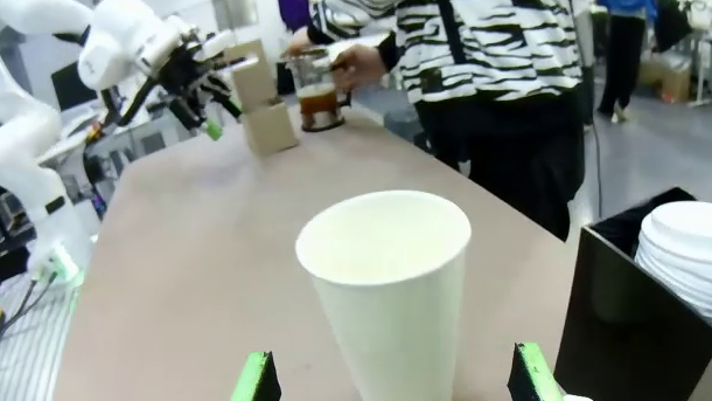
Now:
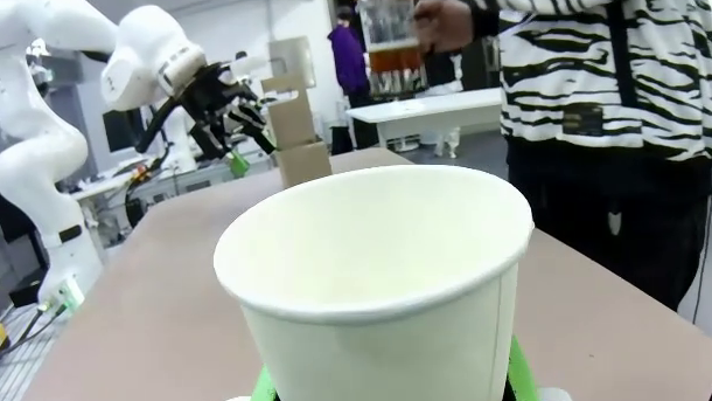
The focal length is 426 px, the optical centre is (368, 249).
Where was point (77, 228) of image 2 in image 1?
[61, 199]
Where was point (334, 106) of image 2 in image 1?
[277, 43]
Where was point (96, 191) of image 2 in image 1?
[55, 152]
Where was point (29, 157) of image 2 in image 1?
[13, 139]
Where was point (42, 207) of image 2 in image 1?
[27, 183]
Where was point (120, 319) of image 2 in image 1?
[131, 279]
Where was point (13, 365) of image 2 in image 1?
[14, 336]
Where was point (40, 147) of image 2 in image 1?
[21, 129]
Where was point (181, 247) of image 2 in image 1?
[166, 208]
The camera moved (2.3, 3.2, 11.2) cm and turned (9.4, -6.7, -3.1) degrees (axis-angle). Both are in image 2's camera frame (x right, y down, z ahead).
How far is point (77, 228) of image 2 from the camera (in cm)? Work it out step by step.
In image 1: (61, 199)
Lens distortion: too large to triangulate
Depth by eye ≈ 75.0 cm
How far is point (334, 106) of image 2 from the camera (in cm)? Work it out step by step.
In image 1: (277, 43)
Lens distortion: too large to triangulate
Depth by eye ≈ 629.9 cm
